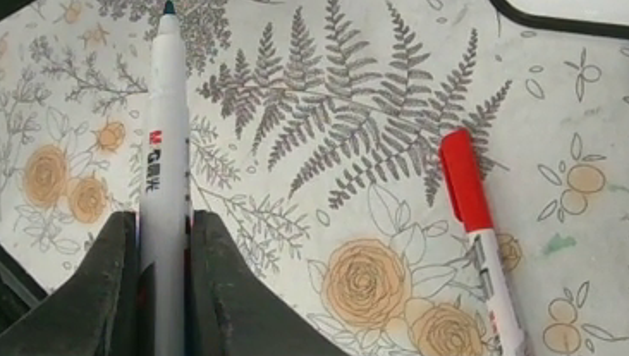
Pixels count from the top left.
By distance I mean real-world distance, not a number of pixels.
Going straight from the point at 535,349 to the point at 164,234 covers 21.9cm.
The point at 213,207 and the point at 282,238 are 4.3cm apart.
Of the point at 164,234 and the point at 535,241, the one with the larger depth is the point at 535,241.
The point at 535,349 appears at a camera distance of 30.7cm.
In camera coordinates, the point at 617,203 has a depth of 30.3cm.
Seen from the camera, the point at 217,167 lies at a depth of 38.4cm.
